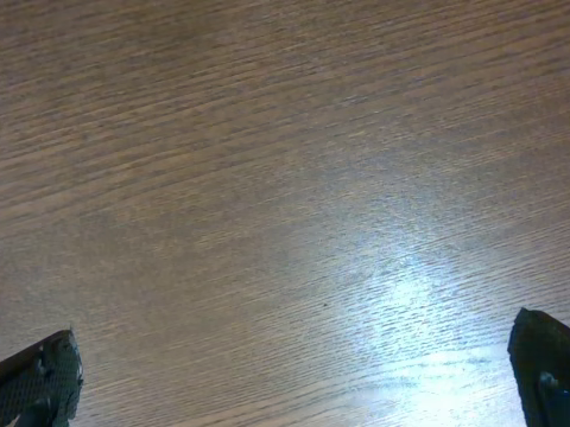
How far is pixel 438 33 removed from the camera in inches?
7.33

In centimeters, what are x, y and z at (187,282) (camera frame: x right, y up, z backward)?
(-5.2, -3.7, -20.3)

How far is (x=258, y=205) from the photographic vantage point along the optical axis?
19.7 centimetres

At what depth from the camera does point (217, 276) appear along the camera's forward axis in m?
0.20

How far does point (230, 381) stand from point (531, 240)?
19.4cm

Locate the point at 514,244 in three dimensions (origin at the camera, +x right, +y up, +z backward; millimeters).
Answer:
(133, -18, -229)

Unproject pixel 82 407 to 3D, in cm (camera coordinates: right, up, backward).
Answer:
(-11.7, -11.2, -21.6)

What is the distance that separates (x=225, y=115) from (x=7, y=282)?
0.14 meters

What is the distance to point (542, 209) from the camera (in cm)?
22.5

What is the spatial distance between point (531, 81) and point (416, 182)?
0.08 m

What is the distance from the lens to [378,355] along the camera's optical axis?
0.24 metres

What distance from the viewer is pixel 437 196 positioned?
21.2 cm

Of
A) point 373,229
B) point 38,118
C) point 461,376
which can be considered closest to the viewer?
point 38,118

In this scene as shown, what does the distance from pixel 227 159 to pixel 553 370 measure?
14.9 centimetres

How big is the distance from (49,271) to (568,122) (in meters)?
0.28

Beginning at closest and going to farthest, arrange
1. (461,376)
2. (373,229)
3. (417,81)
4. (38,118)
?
(38,118) < (417,81) < (373,229) < (461,376)

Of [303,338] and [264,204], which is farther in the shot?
[303,338]

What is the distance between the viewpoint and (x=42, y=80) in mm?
164

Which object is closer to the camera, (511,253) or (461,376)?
(511,253)

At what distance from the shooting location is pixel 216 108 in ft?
0.59

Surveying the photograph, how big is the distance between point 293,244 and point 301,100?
74 mm

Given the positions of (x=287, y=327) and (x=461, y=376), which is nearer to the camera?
(x=287, y=327)

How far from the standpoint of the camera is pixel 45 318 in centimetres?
19.6
